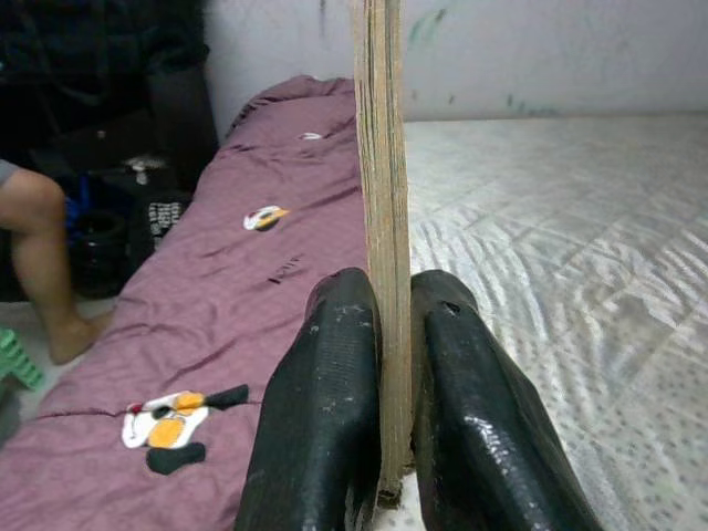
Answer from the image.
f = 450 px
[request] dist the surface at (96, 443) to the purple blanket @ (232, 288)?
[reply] 28.4 centimetres
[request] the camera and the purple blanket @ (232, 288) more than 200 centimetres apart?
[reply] no
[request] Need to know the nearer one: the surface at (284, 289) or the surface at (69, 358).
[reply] the surface at (284, 289)
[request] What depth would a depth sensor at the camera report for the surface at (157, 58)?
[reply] 104.2 centimetres
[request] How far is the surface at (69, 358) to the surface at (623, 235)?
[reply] 129.2 centimetres
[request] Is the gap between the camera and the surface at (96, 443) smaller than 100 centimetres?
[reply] yes
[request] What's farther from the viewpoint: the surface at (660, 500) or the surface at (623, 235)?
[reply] the surface at (623, 235)
